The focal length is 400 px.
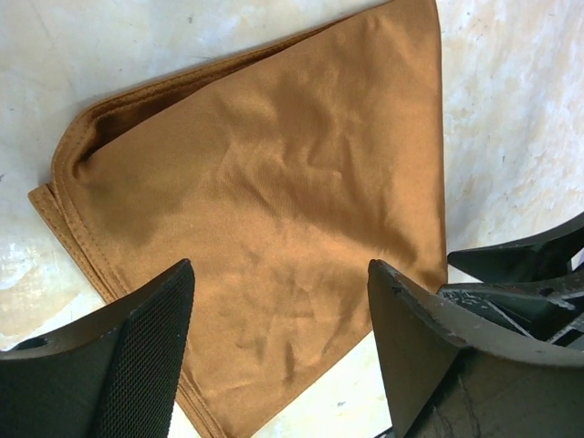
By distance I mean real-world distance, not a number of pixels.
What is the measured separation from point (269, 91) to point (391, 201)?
139 mm

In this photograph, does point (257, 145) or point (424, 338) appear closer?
point (424, 338)

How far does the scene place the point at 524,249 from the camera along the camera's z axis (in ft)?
1.07

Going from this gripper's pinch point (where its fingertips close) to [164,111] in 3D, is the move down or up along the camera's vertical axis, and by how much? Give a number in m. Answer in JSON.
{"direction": "up", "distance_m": 0.067}

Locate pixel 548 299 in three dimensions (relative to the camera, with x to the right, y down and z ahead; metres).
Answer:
(0.178, 0.056, 0.276)

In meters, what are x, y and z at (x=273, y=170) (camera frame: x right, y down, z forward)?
(-0.011, -0.027, 0.221)

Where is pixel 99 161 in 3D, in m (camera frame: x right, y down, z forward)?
(-0.082, -0.024, 0.164)

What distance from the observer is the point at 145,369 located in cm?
9.4

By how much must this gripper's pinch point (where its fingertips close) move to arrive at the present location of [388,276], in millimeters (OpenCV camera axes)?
(34, -1, -24)

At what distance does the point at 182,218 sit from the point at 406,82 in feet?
0.57

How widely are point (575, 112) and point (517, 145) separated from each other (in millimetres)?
125

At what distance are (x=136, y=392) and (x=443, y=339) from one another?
0.225ft

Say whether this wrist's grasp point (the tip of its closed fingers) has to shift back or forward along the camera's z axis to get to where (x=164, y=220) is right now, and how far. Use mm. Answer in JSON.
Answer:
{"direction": "forward", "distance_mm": 44}

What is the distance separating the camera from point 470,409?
0.07 metres

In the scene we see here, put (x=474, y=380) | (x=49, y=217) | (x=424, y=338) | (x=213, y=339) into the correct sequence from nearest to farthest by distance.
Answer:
(x=474, y=380)
(x=424, y=338)
(x=49, y=217)
(x=213, y=339)

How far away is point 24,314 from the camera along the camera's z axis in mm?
169

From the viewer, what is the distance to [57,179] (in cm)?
15.9

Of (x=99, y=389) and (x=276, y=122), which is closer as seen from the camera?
(x=99, y=389)

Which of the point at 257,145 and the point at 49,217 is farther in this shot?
the point at 257,145

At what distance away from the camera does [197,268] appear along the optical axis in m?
0.22

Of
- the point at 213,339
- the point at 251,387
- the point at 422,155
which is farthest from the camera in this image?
the point at 422,155

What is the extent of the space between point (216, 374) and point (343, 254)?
0.388 ft

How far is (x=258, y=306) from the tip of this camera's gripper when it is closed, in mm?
113

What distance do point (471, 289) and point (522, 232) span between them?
222 millimetres

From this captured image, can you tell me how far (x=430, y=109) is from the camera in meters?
0.29

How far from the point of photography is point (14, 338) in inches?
6.69

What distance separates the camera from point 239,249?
0.749 ft
